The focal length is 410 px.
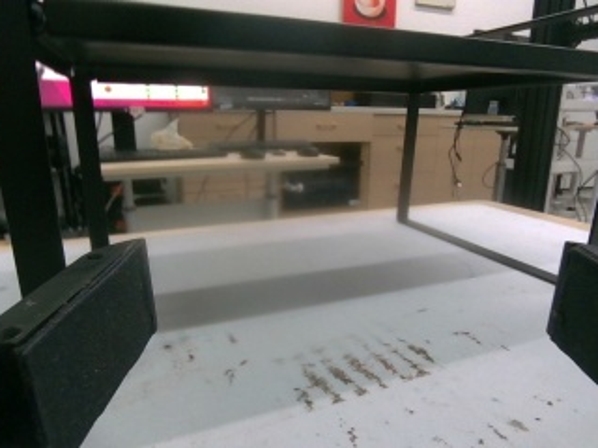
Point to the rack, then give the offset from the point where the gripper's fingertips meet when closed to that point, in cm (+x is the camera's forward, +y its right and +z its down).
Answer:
[324,56], offset (5.8, -0.2, -7.8)

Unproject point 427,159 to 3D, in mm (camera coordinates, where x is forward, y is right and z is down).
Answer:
(1966, 625, -315)

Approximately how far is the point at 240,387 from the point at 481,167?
2091mm

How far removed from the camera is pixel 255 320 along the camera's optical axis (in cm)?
22.9

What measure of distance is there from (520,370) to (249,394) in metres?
0.12

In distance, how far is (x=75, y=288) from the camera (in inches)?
2.67

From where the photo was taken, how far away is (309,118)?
259.8 cm

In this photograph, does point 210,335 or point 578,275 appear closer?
point 578,275

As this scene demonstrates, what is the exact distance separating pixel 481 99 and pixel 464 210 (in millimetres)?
1696

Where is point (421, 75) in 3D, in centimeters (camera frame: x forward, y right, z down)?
(26.6, 8.1, -9.8)

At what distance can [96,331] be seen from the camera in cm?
6.9

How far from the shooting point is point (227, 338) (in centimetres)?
21.1

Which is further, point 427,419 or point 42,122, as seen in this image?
point 427,419

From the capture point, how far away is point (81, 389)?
6.4 cm

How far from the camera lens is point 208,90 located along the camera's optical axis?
1532mm

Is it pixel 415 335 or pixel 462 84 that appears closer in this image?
pixel 415 335

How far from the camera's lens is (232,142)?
1.66m

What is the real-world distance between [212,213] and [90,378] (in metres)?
1.72
